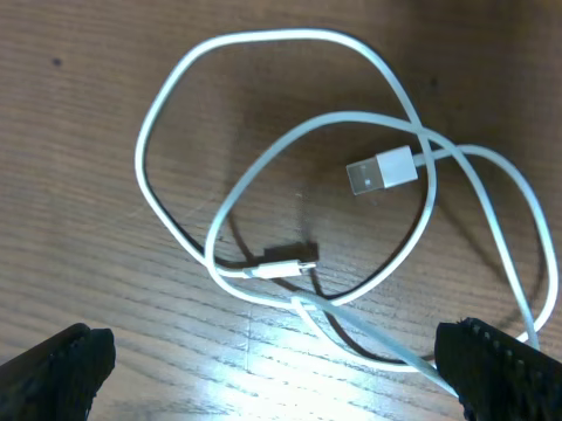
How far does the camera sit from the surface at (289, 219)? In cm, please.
I'd say 15.9 cm.
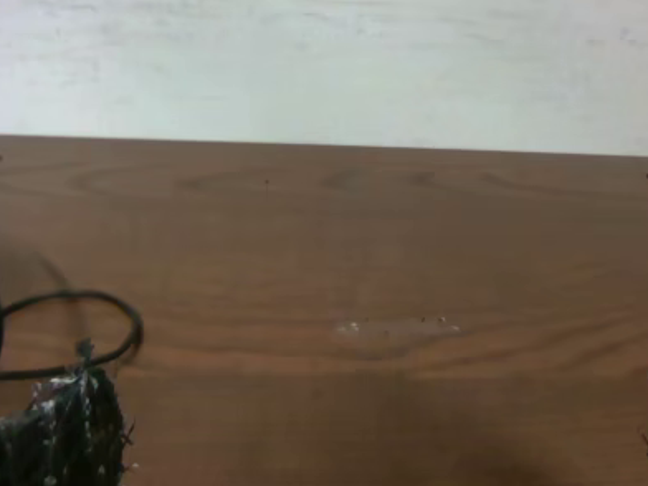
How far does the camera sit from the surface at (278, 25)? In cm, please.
I'd say 54.2 cm.
